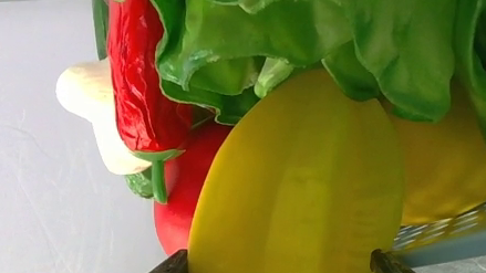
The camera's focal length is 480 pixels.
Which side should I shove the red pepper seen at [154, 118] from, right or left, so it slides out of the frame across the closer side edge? right
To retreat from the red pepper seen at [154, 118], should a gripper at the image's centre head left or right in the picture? right
